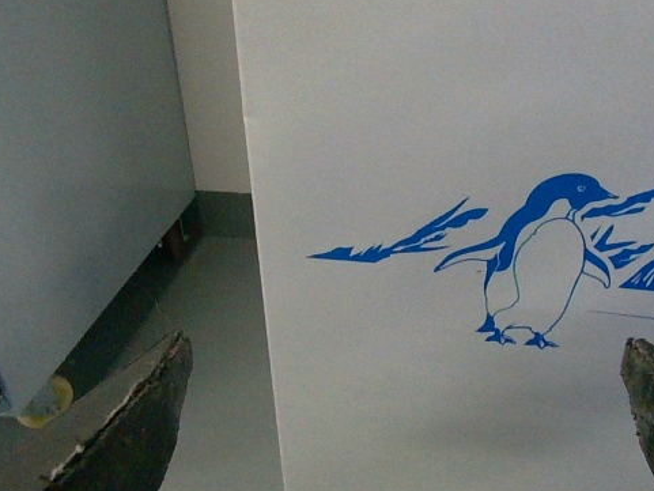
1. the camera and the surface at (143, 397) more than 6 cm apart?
yes
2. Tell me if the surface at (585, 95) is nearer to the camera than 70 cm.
yes
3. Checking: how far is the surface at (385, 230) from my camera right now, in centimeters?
34.2 cm
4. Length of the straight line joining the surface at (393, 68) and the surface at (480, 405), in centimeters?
25.6 cm
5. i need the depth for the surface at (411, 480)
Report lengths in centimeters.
46.6 cm
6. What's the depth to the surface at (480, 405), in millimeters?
403 mm
